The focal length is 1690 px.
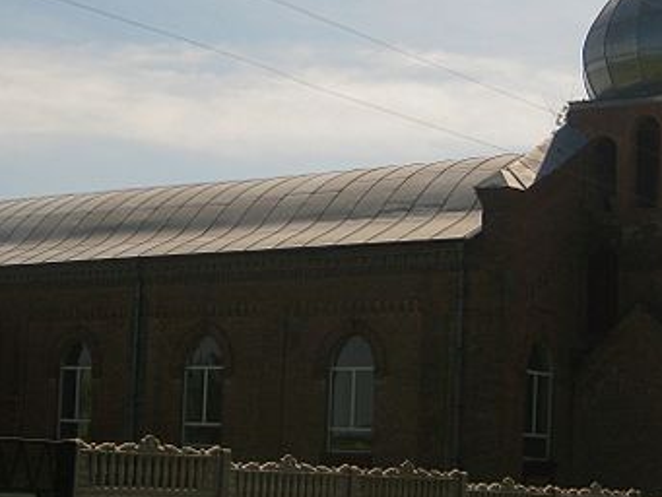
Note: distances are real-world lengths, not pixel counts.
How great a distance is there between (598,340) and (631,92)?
5.58m

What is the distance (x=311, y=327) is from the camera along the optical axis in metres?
34.6

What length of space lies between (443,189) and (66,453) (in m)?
21.3

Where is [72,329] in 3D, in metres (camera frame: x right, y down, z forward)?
(-6.04, 1.89, 39.47)

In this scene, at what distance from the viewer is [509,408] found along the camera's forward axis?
106 ft

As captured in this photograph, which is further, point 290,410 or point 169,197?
point 169,197

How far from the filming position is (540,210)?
3397 cm

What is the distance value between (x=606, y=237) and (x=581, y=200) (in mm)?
1098

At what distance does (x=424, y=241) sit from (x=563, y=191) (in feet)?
12.1

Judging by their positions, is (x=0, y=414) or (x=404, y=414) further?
(x=0, y=414)

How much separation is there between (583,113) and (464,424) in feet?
28.1

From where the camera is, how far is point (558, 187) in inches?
1360

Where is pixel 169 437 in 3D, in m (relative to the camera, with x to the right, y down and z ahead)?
(-3.49, 4.11, 36.61)

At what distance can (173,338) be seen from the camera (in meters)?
37.1

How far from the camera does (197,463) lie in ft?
54.1

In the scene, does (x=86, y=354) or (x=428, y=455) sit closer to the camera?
(x=428, y=455)

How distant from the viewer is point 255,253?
35.7m

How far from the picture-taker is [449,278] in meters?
32.5

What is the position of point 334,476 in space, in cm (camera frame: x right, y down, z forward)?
(4, 247, 1828)

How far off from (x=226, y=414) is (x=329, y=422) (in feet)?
8.86

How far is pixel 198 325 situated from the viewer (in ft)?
120
